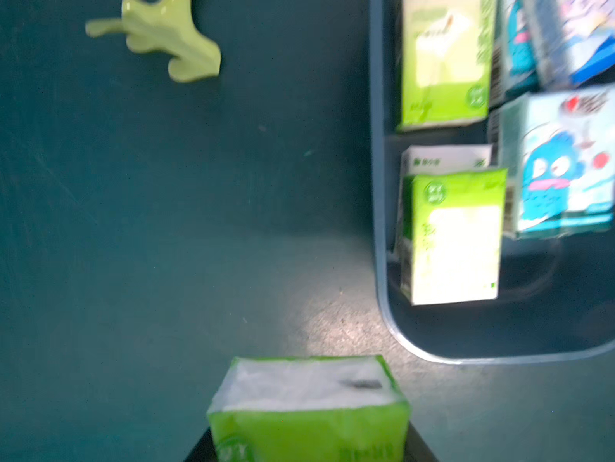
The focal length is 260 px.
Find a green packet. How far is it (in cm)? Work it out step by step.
Position in the image: (445, 28)
Edge pixels: (400, 64), (491, 65)
Apparent size = sqrt((491 - 400)^2 + (65 - 64)^2) = 91 px
True size: about 5.3 cm
Distance from the camera = focal length * true size / apparent size = 260 * 5.3 / 91 = 15.1 cm
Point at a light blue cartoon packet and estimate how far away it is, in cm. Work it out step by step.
Position in the image: (557, 134)
Edge pixels: (559, 91), (579, 231)
Apparent size = sqrt((579 - 559)^2 + (231 - 91)^2) = 141 px
True size: about 7.3 cm
Distance from the camera = focal length * true size / apparent size = 260 * 7.3 / 141 = 13.5 cm
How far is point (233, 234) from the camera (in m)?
0.21
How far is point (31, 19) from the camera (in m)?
0.19
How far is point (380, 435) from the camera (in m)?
0.07
